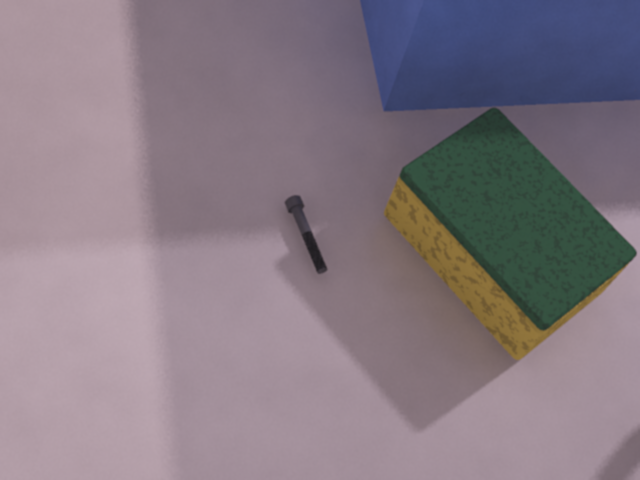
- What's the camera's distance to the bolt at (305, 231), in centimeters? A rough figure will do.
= 47
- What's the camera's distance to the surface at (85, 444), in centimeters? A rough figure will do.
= 42
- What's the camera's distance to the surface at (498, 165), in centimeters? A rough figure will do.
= 46
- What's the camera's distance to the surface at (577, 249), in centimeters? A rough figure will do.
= 45
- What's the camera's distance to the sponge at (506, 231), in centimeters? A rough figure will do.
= 45
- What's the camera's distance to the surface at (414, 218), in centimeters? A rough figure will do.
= 46
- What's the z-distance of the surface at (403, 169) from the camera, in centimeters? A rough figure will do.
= 45
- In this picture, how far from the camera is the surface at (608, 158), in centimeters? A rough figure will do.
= 52
